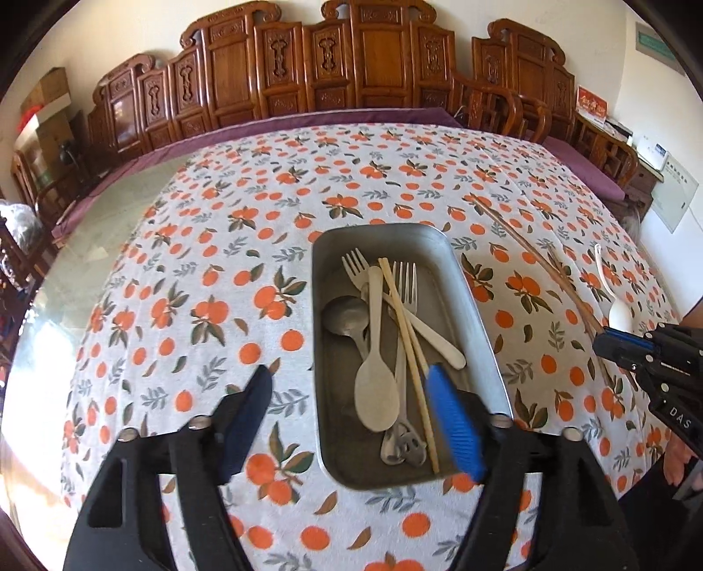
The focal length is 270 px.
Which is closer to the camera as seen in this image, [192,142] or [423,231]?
[423,231]

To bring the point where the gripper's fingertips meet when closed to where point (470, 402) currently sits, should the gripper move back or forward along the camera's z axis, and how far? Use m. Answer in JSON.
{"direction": "back", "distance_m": 0.045}

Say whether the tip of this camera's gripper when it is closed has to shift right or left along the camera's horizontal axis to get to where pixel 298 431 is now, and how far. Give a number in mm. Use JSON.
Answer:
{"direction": "left", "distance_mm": 40}

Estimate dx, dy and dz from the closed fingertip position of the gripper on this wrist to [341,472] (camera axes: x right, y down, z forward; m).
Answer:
(-0.007, 0.093, 0.038)

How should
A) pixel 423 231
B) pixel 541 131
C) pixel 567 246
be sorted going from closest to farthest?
pixel 423 231 → pixel 567 246 → pixel 541 131

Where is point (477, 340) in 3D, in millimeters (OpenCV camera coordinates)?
(95, 31, 186)

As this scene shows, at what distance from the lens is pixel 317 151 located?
467 millimetres

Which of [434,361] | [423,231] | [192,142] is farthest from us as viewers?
[192,142]

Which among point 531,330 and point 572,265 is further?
point 572,265

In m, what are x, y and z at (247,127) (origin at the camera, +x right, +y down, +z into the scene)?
(-0.450, -0.747, 0.941)

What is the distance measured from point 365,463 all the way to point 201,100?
1.513 m

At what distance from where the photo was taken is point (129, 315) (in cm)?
25.6

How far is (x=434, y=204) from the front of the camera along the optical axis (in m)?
0.350

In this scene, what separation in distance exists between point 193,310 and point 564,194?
668 mm

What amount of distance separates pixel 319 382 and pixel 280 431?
2.46 inches

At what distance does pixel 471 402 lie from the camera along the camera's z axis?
86 mm

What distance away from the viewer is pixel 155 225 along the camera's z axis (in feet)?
1.181

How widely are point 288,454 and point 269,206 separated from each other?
0.316m

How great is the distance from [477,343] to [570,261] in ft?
0.836

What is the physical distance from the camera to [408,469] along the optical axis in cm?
16.8

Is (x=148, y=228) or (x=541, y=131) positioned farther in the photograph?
(x=541, y=131)

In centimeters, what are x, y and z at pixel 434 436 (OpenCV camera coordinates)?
(6.5, 10.6, 18.2)

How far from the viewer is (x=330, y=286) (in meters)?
0.259

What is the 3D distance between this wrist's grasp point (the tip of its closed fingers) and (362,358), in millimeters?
85

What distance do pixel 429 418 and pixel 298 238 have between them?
24.2 cm

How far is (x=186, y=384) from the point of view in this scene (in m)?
0.209

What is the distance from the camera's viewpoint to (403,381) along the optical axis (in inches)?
8.01
